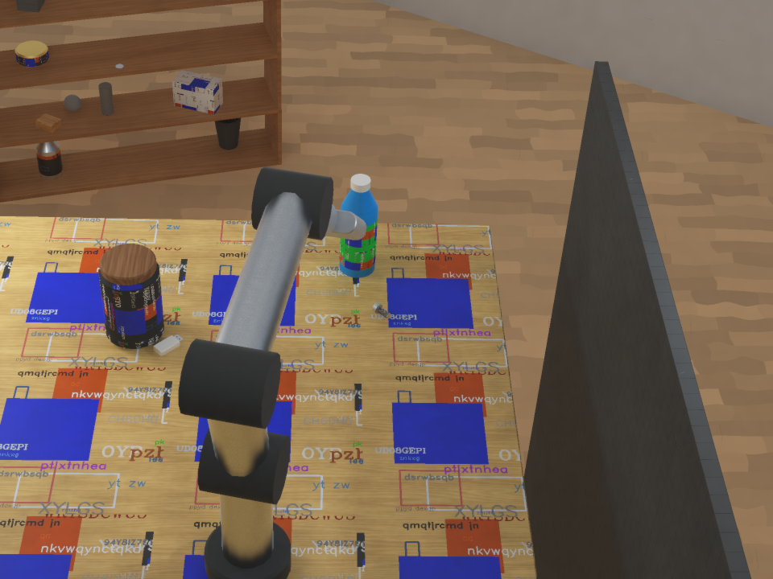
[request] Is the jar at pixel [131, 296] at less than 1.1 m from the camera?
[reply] no
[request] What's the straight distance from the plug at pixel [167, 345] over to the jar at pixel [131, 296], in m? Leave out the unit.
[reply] 0.11
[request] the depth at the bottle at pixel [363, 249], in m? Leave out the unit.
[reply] 2.13
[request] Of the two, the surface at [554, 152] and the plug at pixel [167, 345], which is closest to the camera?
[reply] plug at pixel [167, 345]
